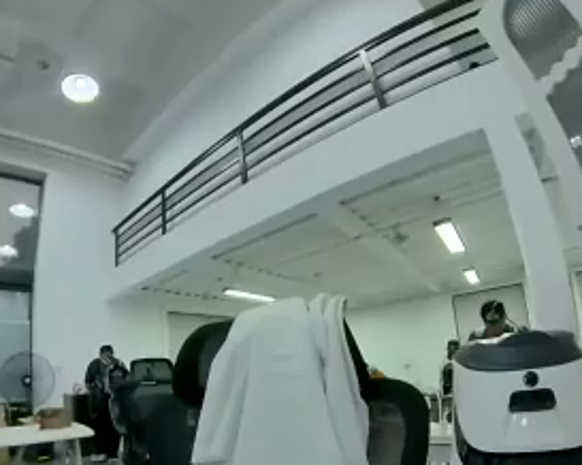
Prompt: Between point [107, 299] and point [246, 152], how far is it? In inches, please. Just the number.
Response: 119.1

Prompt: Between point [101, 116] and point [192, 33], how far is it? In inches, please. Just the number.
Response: 79.0

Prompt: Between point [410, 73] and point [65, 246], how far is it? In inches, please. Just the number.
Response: 185.3

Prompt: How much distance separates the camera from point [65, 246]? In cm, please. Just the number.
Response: 408.9

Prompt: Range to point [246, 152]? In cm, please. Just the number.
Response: 351.3

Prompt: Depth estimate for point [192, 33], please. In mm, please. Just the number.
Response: 4050

